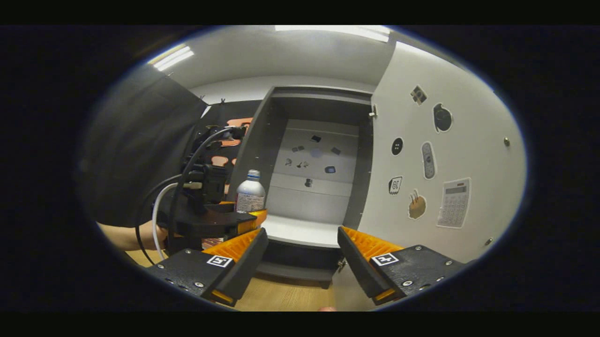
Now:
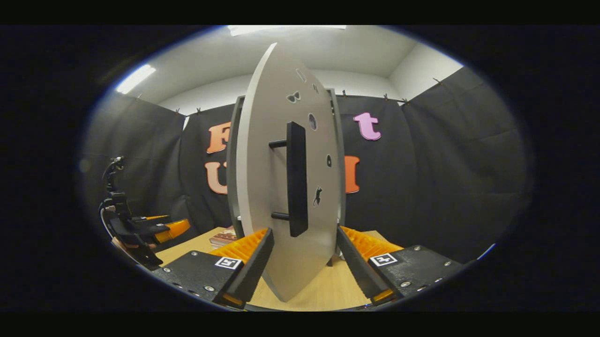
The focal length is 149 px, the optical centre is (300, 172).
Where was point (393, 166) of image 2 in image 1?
hidden
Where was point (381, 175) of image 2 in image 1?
hidden
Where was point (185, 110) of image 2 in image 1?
[209, 99]
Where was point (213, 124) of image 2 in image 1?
[234, 117]
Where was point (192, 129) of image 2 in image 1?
[210, 119]
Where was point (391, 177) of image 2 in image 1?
hidden
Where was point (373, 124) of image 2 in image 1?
hidden
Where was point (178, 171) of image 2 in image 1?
[183, 159]
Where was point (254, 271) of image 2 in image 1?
on the gripper
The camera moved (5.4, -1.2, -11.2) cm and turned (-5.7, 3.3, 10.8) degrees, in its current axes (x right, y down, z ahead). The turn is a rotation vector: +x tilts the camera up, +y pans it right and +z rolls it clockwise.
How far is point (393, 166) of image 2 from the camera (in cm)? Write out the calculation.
Match in image 1: hidden, so can't triangulate
Depth by eye ~ 91.8 cm
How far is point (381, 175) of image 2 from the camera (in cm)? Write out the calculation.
Match in image 1: hidden, so can't triangulate
Depth by eye ~ 92.5 cm
